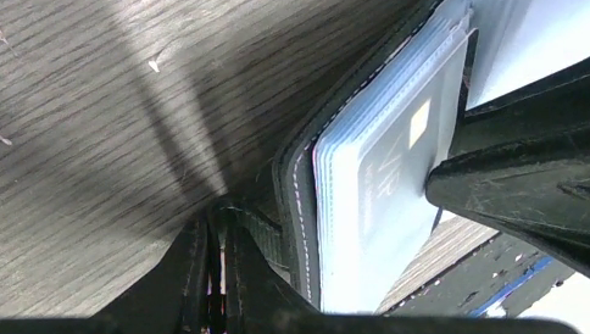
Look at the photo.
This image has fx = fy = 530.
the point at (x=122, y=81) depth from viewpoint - 109 mm.
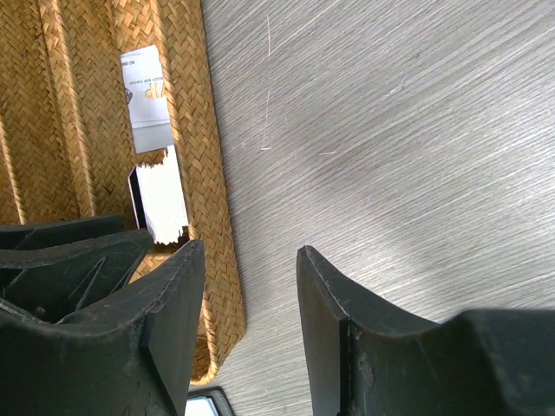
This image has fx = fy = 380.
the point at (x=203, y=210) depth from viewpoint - 266 mm.
